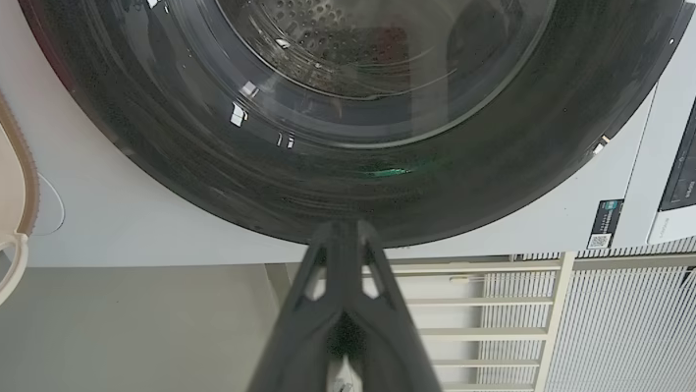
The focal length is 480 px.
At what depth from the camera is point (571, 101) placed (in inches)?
14.19

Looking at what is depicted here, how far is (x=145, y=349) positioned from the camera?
3.039ft

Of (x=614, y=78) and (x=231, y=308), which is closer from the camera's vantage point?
(x=614, y=78)

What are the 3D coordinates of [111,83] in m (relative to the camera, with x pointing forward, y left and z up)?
(0.368, 0.184, 0.088)

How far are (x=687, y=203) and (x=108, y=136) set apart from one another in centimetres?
55.1

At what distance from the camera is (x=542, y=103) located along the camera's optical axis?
0.37 m

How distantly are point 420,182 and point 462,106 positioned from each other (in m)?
0.08

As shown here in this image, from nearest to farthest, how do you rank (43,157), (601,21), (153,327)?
(601,21), (43,157), (153,327)

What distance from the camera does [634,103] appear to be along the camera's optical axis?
34.8 cm

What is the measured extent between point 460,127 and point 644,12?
0.16 meters

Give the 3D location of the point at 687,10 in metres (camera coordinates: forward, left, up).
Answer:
(0.297, -0.227, 0.123)

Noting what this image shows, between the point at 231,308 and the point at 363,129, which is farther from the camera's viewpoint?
the point at 231,308

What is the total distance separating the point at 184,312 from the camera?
1.10 meters

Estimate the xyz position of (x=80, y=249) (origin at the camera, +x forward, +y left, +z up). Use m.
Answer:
(0.531, 0.291, -0.058)

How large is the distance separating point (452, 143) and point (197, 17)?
238mm

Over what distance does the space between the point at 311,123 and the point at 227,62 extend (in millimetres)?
91

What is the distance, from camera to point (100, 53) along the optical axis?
0.35 m

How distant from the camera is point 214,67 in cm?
40.3

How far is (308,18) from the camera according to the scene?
383mm

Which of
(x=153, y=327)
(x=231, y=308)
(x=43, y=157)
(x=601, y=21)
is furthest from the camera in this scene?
(x=231, y=308)

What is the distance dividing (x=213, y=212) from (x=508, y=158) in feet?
0.87

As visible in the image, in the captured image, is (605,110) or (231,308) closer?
(605,110)

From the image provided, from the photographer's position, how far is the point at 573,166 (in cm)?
38.7
